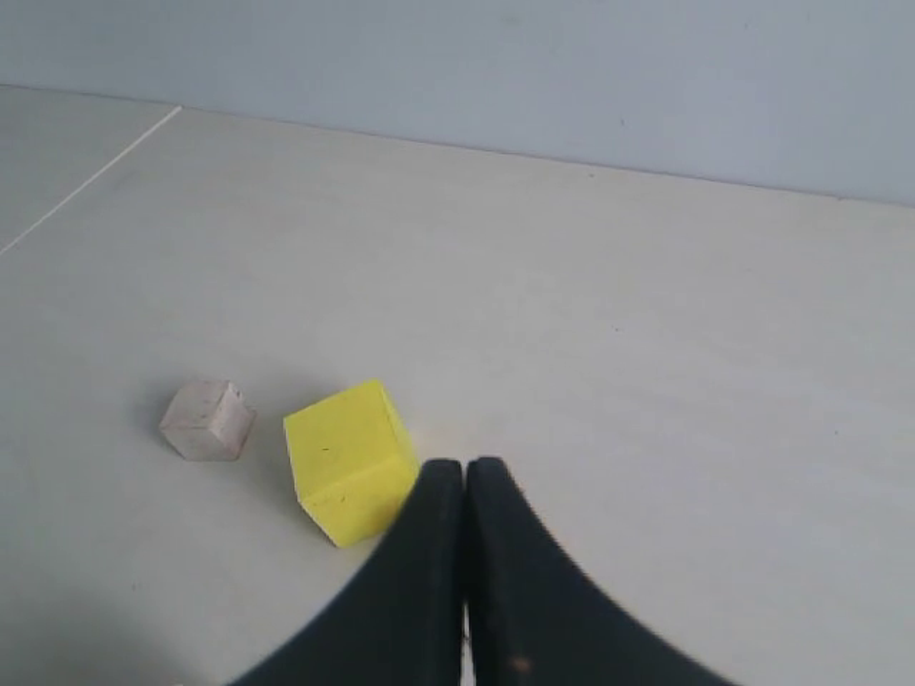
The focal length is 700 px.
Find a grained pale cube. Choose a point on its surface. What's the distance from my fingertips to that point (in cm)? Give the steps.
Where the fingertips would meet: at (464, 513), depth: about 12.0 cm
Grained pale cube: at (208, 420), depth: about 46.6 cm
Forward = object depth - fingertip depth = 46.6 - 12.0 = 34.6 cm
Right of the fingertips: about -16.4 cm
Down from the fingertips: about 3.5 cm
Total distance = sqrt(forward^2 + right^2 + down^2) = sqrt(34.6^2 + (-16.4)^2 + 3.5^2) = 38.4 cm
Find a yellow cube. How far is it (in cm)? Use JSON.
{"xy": [353, 460], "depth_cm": 38.1}
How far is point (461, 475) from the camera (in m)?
0.109
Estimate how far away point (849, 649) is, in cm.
31.6
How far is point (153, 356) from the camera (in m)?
0.591
